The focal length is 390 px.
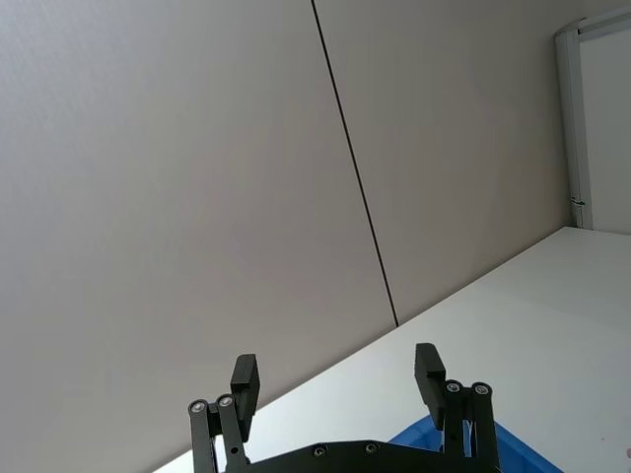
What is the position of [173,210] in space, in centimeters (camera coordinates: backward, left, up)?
(-44.2, 16.4, 2.3)

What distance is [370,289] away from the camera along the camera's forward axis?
0.575 m

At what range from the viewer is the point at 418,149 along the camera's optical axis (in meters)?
0.578

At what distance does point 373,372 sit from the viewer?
514 millimetres

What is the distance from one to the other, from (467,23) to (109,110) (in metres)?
0.518

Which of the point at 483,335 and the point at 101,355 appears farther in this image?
the point at 483,335

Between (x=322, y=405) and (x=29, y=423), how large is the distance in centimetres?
31.8

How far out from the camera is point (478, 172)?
0.636m

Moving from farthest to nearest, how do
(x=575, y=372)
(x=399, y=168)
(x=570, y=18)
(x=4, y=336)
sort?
(x=570, y=18)
(x=399, y=168)
(x=575, y=372)
(x=4, y=336)

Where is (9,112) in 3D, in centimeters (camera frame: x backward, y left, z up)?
(-36.8, 29.4, 11.3)

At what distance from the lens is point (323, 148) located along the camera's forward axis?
0.513 metres

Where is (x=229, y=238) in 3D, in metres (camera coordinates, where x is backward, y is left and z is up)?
(-0.474, 0.107, -0.010)

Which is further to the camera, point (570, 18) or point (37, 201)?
point (570, 18)

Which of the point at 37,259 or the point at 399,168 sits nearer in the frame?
the point at 37,259

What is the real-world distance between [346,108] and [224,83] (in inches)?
6.43

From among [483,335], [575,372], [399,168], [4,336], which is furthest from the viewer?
[399,168]

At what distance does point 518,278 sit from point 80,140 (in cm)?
63.7

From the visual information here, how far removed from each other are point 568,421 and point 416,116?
1.360ft

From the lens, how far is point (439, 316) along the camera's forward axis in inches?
23.33

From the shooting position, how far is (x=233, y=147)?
46.2 cm

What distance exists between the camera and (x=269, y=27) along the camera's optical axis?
0.463 m

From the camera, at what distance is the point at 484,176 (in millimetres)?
643

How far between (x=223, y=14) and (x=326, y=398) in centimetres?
47.8
